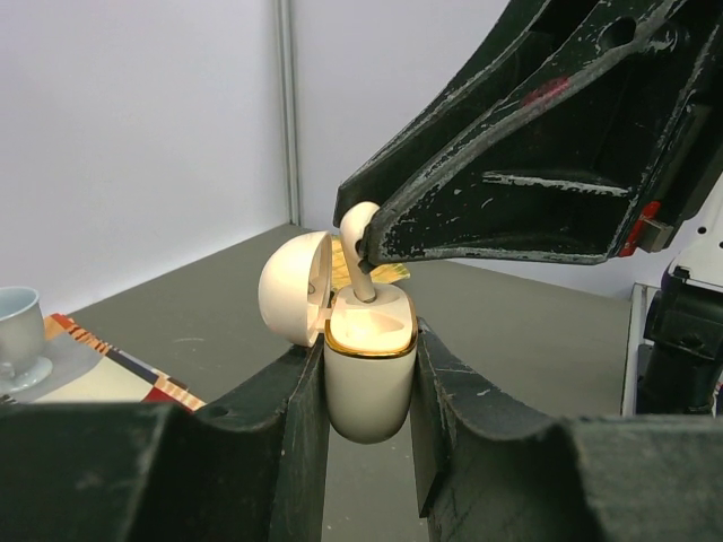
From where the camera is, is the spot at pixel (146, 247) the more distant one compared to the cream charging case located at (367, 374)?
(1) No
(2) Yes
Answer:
(2)
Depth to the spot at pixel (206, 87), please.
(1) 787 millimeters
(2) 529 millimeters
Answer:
(1)
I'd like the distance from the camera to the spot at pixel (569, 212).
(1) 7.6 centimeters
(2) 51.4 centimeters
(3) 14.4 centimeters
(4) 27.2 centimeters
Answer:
(3)
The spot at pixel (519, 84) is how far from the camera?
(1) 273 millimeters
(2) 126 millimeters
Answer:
(2)
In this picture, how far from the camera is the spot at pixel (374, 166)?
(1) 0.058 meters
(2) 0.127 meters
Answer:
(2)
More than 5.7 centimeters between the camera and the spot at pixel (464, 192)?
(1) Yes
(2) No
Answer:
(1)
